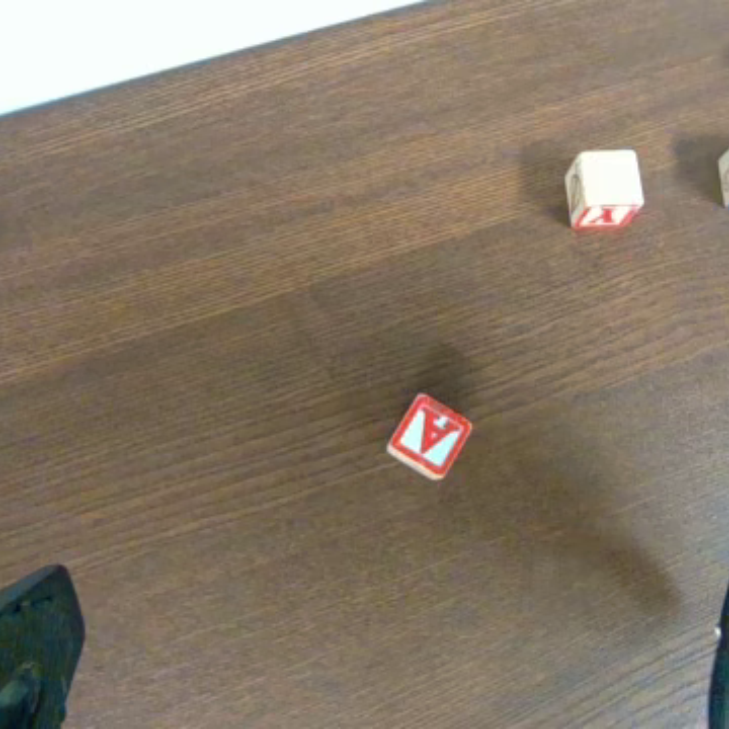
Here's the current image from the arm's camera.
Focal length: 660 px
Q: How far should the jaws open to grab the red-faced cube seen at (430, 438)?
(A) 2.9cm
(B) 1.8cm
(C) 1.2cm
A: A
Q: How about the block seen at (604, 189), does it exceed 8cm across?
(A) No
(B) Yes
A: A
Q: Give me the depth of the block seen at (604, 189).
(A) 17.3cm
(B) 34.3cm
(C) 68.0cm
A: B
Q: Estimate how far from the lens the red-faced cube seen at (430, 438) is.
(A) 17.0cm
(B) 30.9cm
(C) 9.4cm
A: B
